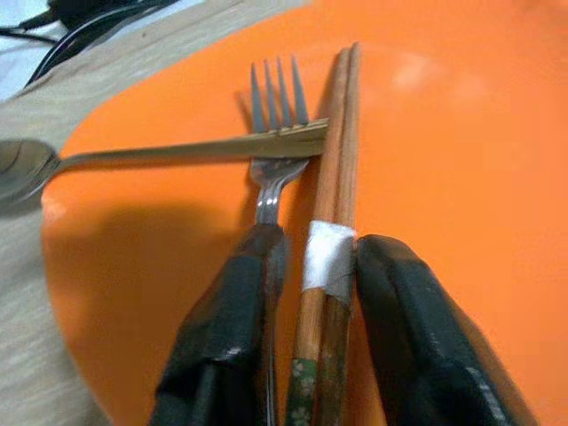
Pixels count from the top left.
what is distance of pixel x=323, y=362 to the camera 8.3cm
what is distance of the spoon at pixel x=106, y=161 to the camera 16.3cm
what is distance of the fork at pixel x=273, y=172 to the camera 14.6cm
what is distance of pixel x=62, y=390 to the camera 11.9cm
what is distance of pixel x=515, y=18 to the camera 15.7cm
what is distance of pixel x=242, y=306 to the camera 6.5cm
